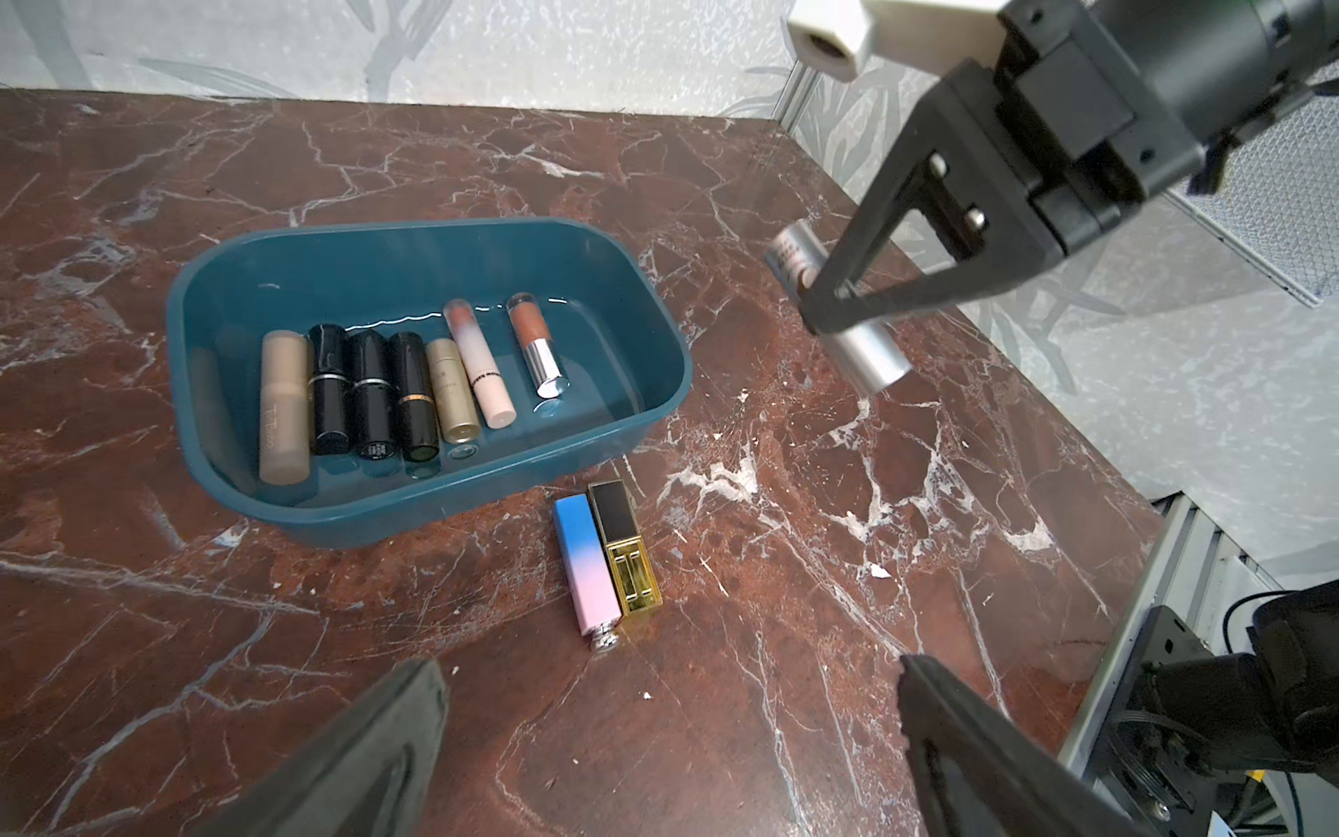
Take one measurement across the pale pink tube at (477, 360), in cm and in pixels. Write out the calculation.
Actual span ≈ 9.4 cm
Edges: (453, 300), (505, 427)
Span in the image = sqrt((505 - 453)^2 + (427 - 300)^2) = 137 px
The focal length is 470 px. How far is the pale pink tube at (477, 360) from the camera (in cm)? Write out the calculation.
Depth = focal length * actual span / span in the image = 470 * 9.4 / 137 = 32.2 cm
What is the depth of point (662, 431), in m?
0.348
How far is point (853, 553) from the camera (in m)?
0.346
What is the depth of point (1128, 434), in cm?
57.4
